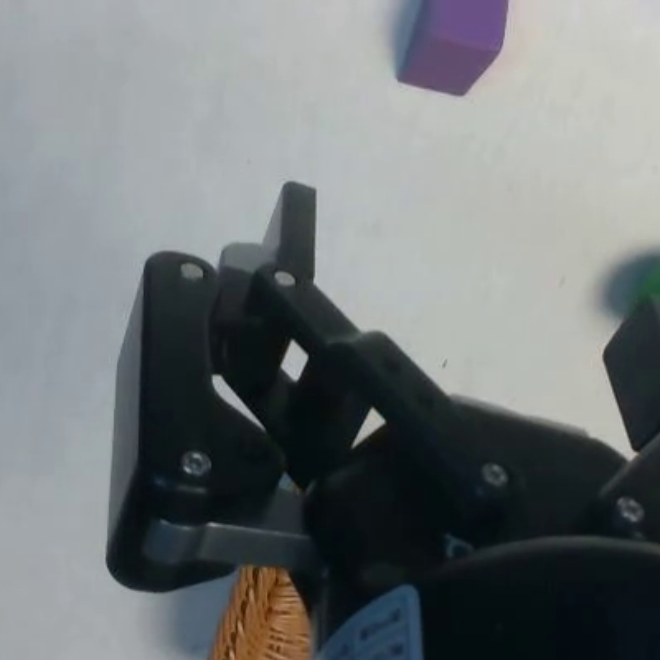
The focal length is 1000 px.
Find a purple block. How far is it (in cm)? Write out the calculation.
Location: (459, 33)
Endpoints: (413, 32), (499, 52)
Size in the image = √((499 − 413)² + (52 − 32)²) = 88 px
Real size ≈ 3.3 cm
Depth = focal length × real size ÷ size in the image = 1000 × 3.3 ÷ 88 = 37.5 cm
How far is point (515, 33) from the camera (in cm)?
40.0
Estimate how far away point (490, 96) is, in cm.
41.5
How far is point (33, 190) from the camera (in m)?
0.43
